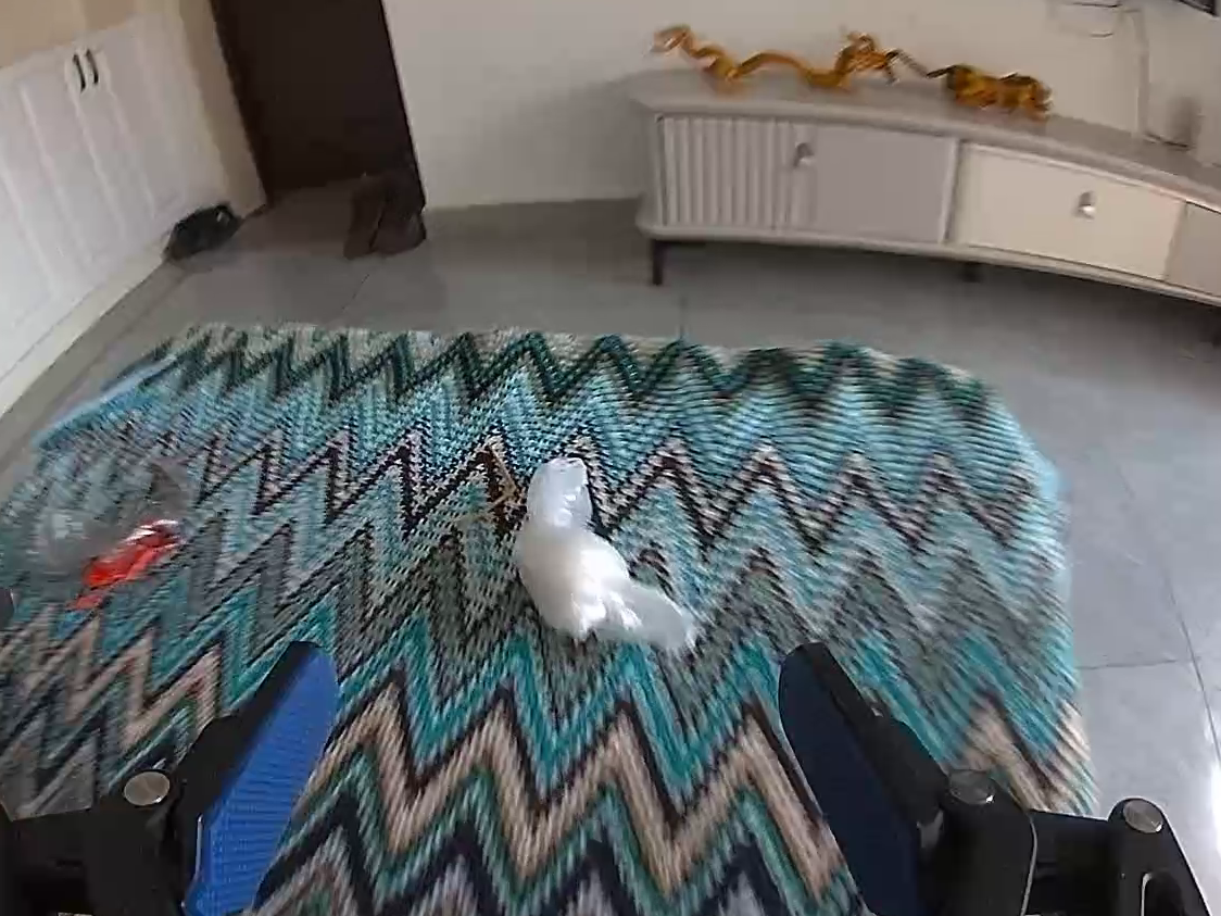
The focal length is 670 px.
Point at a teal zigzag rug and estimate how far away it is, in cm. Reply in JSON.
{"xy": [559, 892], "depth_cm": 17.3}
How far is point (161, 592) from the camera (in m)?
0.279
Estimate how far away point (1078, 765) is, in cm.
16.5
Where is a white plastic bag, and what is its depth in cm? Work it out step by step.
Pixel: (583, 592)
Endpoints: (539, 611), (619, 554)
Apparent size = sqrt((619 - 539)^2 + (611 - 554)^2) = 98 px
Actual size ≈ 3.4 cm
Distance from the camera = focal length * actual size / apparent size = 670 * 3.4 / 98 = 23.2 cm
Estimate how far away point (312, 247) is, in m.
1.837
